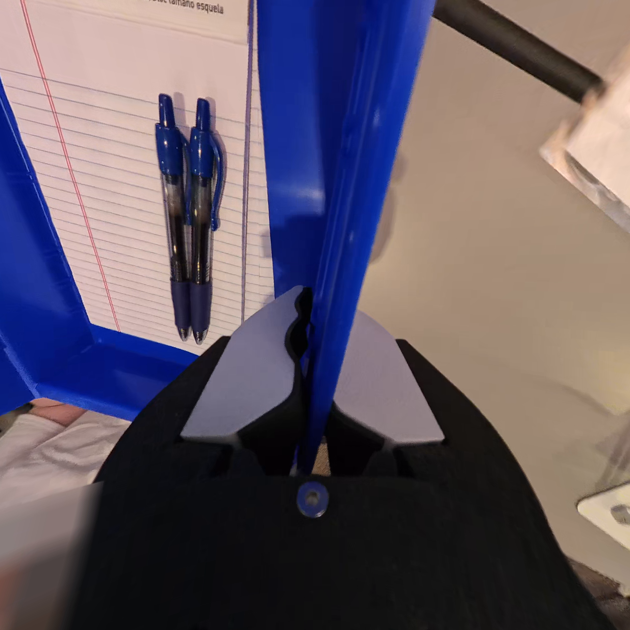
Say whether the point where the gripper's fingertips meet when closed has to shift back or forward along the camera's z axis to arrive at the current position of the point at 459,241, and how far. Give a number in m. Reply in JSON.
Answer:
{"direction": "forward", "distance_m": 0.177}

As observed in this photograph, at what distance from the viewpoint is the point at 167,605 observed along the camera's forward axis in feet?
0.122

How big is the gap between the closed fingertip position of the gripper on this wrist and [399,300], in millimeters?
253

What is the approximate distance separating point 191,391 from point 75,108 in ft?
0.543

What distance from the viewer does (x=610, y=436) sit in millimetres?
435

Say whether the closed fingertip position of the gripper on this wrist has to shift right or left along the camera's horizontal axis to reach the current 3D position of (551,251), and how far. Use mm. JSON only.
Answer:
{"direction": "right", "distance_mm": 276}

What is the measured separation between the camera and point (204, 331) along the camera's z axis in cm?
18.8

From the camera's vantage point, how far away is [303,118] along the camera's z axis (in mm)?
122

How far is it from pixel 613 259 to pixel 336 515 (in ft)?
1.419

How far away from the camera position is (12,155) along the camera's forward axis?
146mm

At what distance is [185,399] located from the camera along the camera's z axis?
0.071 m

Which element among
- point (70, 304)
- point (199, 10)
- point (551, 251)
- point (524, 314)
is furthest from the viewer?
point (524, 314)

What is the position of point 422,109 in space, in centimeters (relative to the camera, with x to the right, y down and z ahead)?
(11.1, -21.3, 27.3)

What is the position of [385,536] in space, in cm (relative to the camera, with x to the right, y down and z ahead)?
(1.2, 3.7, 4.4)

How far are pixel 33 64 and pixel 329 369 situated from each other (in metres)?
0.203

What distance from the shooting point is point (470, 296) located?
0.346 meters

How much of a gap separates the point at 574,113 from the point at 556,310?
212mm

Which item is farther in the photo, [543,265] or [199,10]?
[543,265]

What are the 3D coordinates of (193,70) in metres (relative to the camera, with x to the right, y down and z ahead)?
(-0.054, -0.109, 0.118)

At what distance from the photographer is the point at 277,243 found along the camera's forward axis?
0.153 meters

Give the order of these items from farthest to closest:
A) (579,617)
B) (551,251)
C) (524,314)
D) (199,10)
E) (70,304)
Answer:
(524,314)
(551,251)
(70,304)
(199,10)
(579,617)

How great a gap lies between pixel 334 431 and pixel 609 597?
3048 millimetres

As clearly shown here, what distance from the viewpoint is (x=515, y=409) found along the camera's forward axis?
41.0 cm

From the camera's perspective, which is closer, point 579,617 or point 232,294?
point 579,617

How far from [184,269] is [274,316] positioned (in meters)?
0.089

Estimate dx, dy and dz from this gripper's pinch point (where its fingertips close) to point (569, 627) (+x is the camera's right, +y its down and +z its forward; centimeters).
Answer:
(3.6, 5.4, -10.6)

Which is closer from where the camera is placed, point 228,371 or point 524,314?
point 228,371
